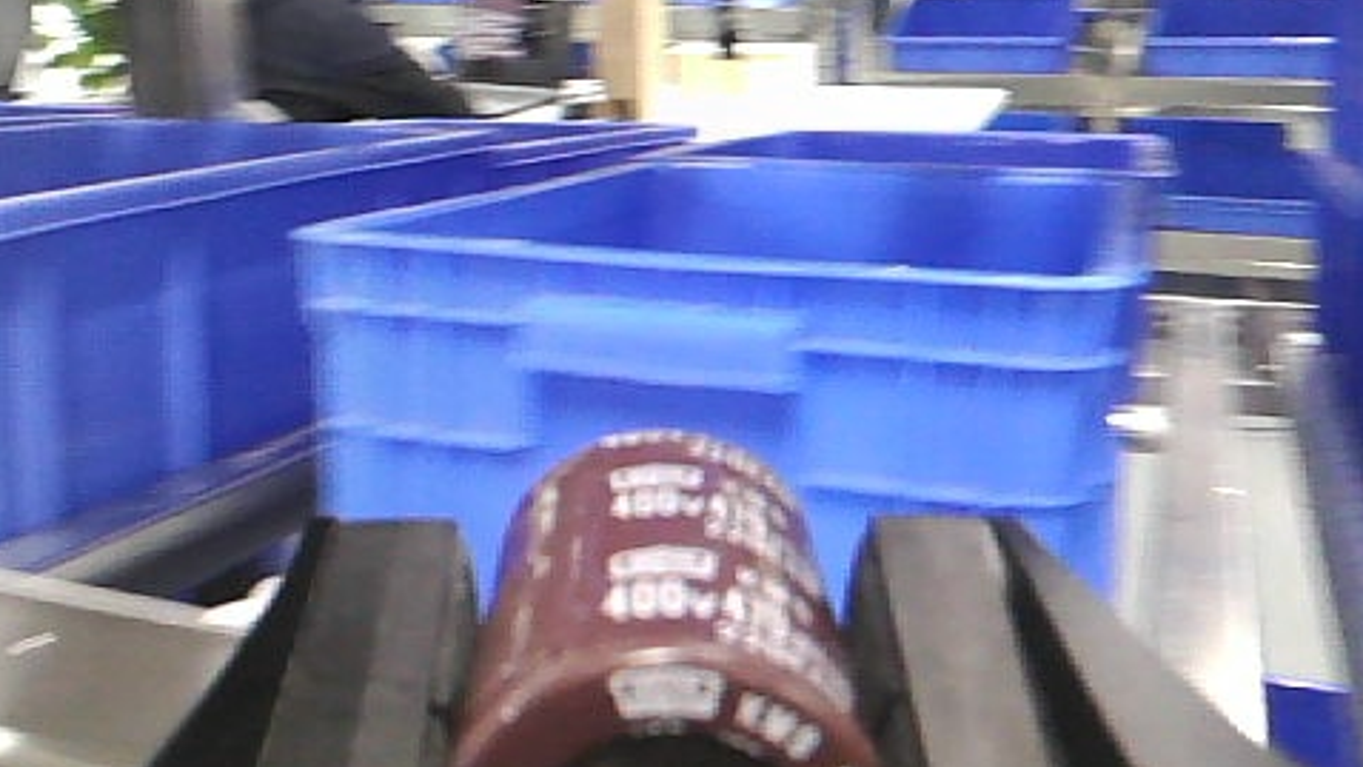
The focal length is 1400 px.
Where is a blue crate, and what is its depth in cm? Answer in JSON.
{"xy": [908, 332], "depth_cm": 45.3}
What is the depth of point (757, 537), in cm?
11.6
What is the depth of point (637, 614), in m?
0.102
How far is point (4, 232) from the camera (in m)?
0.600
